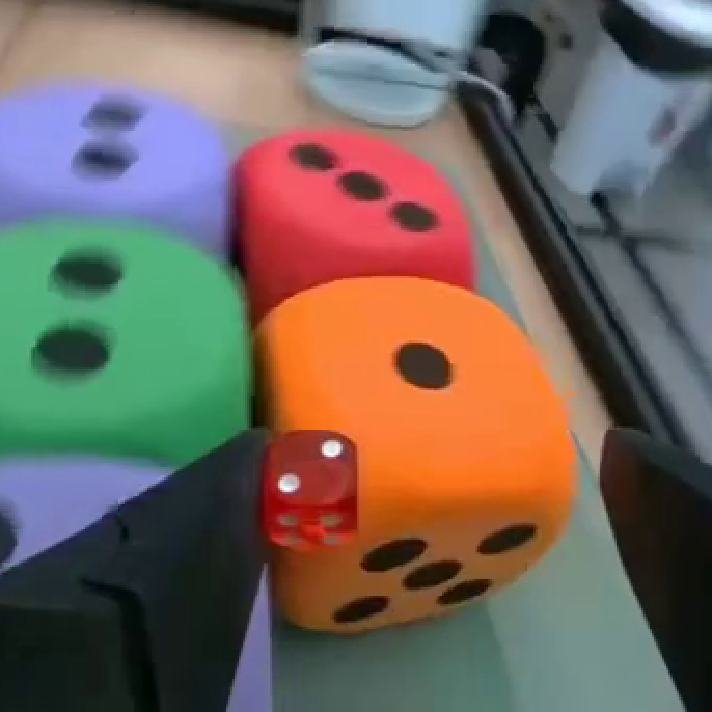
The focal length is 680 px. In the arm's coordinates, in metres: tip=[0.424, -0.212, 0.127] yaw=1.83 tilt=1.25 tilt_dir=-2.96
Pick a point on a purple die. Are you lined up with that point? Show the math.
Purple die: at (84, 152)
Where the gripper would land if lowered straight down: below the image
Gap right in the image ≈ -0.095 m
Gap up in the image ≈ 0.120 m
Image right, in the arm's axes = (cos(yaw), sin(yaw)) = (cos(1.83), sin(1.83)) = (-0.256, 0.967)
Image up, in the arm's axes = (-sin(yaw), cos(yaw)) = (-0.967, -0.256)
Move = gap right · image right + gap up · image up = -0.095 · (-0.256, 0.967) + 0.120 · (-0.967, -0.256) = (-0.092, -0.123) m
Target = tip + move = (0.424, -0.212) + (-0.092, -0.123) = (0.332, -0.335) m
Length of the move = √((-0.092)² + (-0.123)²) = 0.154 m
Lined up (within 0.02 m)? 0.154 ≥ 0.02, so no
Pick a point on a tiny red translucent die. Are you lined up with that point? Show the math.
Tiny red translucent die: at (310, 482)
Where the gripper would land if lowered straight down: below the image
Gap right in the image ≈ -0.021 m
Gap up in the image ≈ -0.008 m (measured in the arm's xy plane; from this camera angle, the point appears above the landing spot)
Image right, in the arm's axes = (cos(yaw), sin(yaw)) = (cos(1.83), sin(1.83)) = (-0.256, 0.967)
Image up, in the arm's axes = (-sin(yaw), cos(yaw)) = (-0.967, -0.256)
Move = gap right · image right + gap up · image up = -0.021 · (-0.256, 0.967) + (-0.008) · (-0.967, -0.256) = (0.013, -0.018) m
Target = tip + move = (0.424, -0.212) + (0.013, -0.018) = (0.437, -0.230) m
Length of the move = √(0.013² + (-0.018)²) = 0.022 m
Lined up (within 0.02 m)? 0.022 ≥ 0.02, so no
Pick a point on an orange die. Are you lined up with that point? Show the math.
Orange die: at (401, 368)
Where the gripper would land if lowered straight down: below the image
Gap right in the image ≈ 0.004 m
Gap up in the image ≈ 0.057 m
Image right, in the arm's axes = (cos(yaw), sin(yaw)) = (cos(1.83), sin(1.83)) = (-0.256, 0.967)
Image up, in the arm's axes = (-sin(yaw), cos(yaw)) = (-0.967, -0.256)
Move = gap right · image right + gap up · image up = 0.004 · (-0.256, 0.967) + 0.057 · (-0.967, -0.256) = (-0.056, -0.011) m
Target = tip + move = (0.424, -0.212) + (-0.056, -0.011) = (0.368, -0.223) m
Length of the move = √((-0.056)² + (-0.011)²) = 0.057 m
Lined up (within 0.02 m)? 0.057 ≥ 0.02, so no
